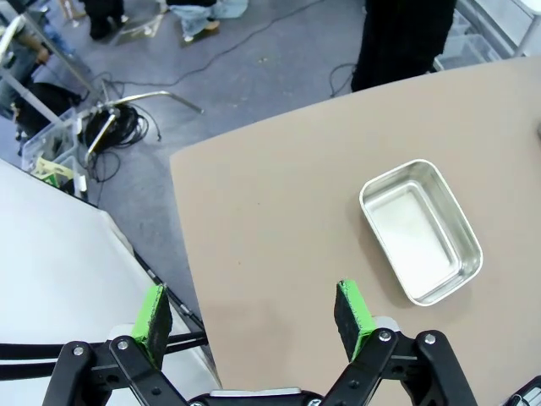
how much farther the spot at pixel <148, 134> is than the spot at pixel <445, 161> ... 1188 mm.
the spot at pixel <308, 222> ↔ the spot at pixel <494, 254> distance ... 305 mm.
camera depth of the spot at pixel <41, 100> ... 1608 mm.
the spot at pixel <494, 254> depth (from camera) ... 387 mm.
